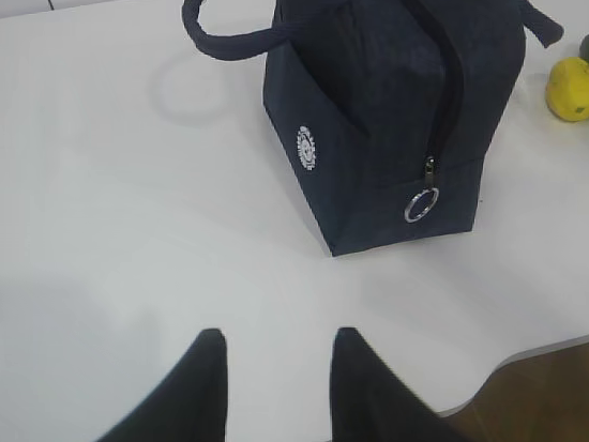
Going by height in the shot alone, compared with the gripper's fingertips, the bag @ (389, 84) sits higher.
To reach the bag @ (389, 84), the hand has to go right.
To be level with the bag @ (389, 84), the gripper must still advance 21 centimeters.
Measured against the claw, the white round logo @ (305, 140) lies right.
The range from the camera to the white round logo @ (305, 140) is 41 centimeters.
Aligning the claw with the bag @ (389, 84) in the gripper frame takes 6 centimeters right and 4 centimeters up.
